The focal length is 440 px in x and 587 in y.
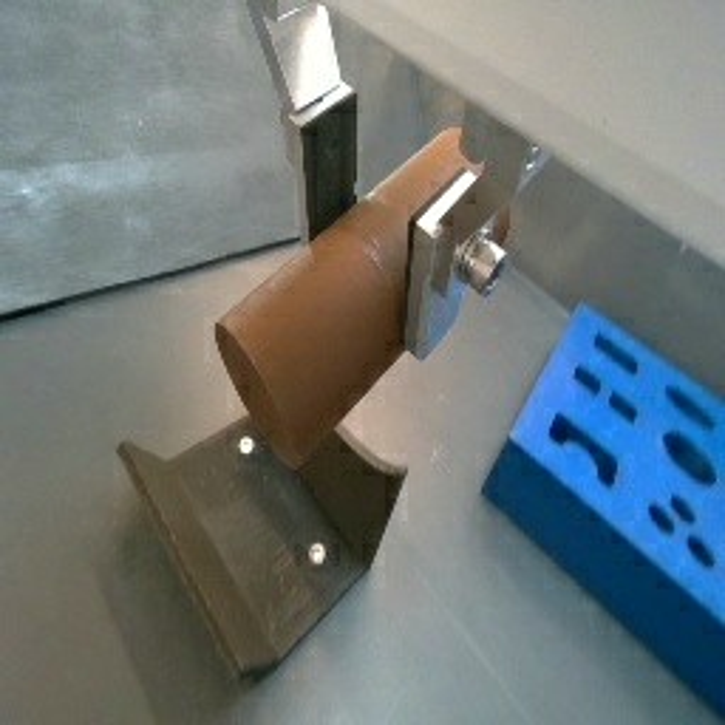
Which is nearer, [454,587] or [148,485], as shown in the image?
[148,485]

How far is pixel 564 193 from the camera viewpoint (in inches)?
21.81

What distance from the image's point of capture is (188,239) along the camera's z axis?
0.413 m

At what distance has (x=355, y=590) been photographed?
273 mm

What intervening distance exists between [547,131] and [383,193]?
80mm

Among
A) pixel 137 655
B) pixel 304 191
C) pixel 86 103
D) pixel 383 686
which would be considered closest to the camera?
pixel 304 191

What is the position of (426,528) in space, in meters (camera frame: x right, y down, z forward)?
(0.051, 0.089, 0.314)

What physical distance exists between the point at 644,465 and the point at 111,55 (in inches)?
20.10

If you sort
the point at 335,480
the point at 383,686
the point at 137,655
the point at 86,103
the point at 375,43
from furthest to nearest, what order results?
the point at 375,43, the point at 86,103, the point at 335,480, the point at 383,686, the point at 137,655

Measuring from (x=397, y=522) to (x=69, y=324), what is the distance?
0.898 feet

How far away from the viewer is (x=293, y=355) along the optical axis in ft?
0.394

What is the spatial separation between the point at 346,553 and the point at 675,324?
446 millimetres

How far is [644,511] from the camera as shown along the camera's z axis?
307 millimetres

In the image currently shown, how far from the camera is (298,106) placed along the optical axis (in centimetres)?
13.1

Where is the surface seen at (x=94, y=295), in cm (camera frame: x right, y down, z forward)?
(-21.5, -4.1, 36.3)

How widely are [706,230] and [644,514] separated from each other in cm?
30.4

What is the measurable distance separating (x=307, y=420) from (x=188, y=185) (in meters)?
0.355

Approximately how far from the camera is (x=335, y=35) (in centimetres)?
56.3

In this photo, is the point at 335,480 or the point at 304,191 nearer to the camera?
the point at 304,191

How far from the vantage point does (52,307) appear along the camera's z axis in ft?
1.128

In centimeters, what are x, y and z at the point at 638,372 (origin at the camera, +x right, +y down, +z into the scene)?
(27.3, 0.7, 42.1)

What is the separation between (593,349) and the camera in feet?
1.392

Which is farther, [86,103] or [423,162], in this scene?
[86,103]
